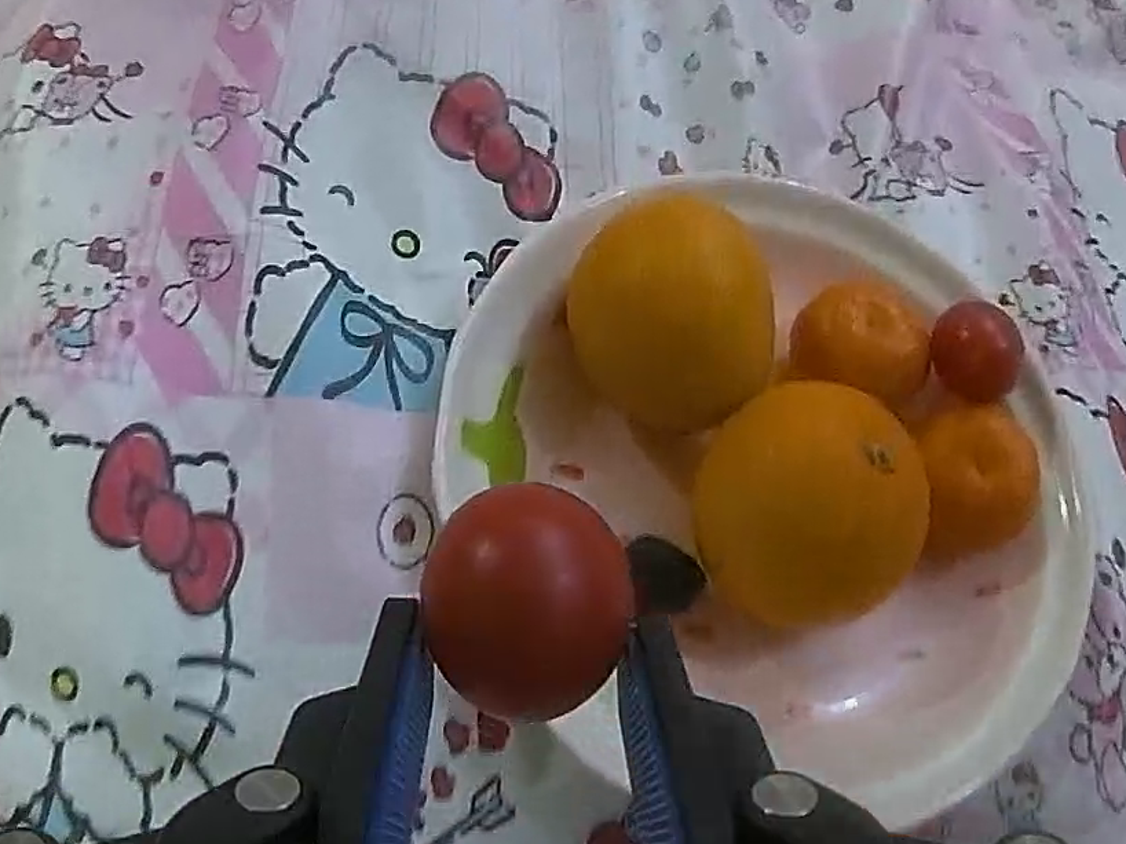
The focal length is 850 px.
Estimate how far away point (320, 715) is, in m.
0.094
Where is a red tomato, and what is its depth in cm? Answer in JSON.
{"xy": [525, 603], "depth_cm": 10.3}
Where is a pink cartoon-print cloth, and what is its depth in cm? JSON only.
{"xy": [102, 223], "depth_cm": 21.4}
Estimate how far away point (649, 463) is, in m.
0.238
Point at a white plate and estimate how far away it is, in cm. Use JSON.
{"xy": [1055, 638], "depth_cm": 20.3}
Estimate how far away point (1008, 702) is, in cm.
19.6
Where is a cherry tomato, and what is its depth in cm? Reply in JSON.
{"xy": [978, 349], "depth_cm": 22.2}
